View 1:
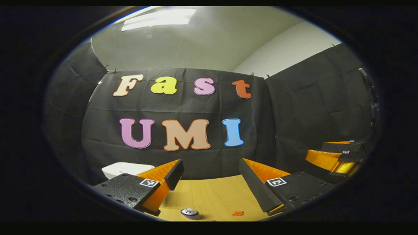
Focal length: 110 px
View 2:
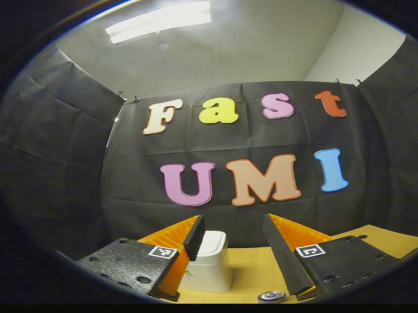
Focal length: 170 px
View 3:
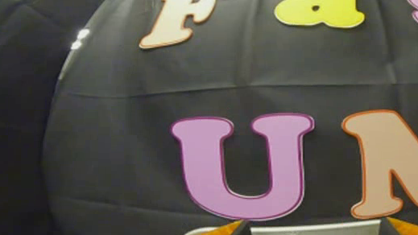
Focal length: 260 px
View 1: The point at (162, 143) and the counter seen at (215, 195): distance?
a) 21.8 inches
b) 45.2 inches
a) 21.8 inches
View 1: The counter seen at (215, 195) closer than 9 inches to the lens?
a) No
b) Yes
a) No
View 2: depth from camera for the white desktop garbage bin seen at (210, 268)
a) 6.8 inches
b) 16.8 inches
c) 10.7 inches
c) 10.7 inches
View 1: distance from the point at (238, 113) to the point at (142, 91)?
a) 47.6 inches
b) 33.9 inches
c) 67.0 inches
b) 33.9 inches
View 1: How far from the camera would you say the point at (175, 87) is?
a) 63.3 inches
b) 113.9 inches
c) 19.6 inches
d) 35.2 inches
d) 35.2 inches
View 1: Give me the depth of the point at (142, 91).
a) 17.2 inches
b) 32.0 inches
b) 32.0 inches
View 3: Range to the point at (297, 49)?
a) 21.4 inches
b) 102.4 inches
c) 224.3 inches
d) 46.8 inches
a) 21.4 inches
